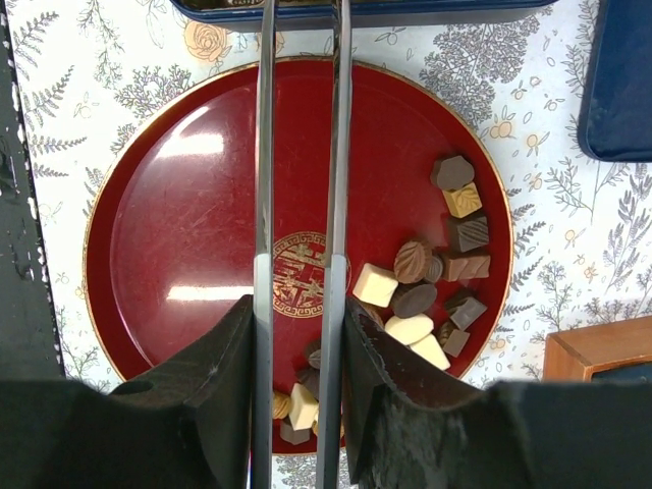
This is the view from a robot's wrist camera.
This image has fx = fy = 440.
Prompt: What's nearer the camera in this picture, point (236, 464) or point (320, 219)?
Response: Pretty sure it's point (236, 464).

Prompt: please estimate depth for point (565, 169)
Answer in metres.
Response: About 0.343 metres.

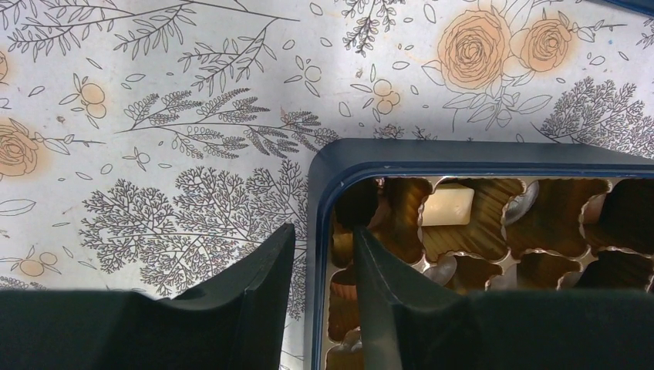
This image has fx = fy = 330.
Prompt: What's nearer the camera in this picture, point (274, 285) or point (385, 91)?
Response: Pretty sure it's point (274, 285).

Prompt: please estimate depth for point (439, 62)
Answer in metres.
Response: About 0.171 metres.

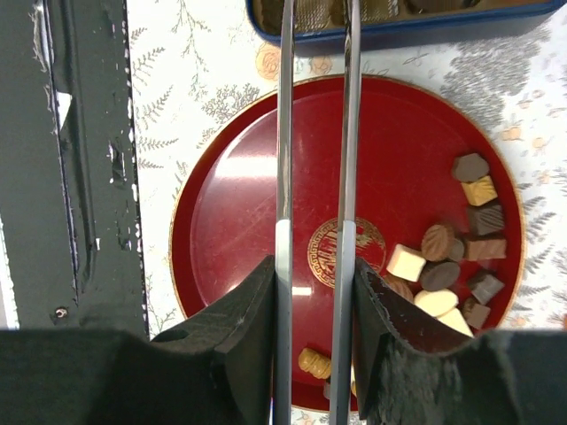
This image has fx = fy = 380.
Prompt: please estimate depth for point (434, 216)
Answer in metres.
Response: About 0.330 metres.

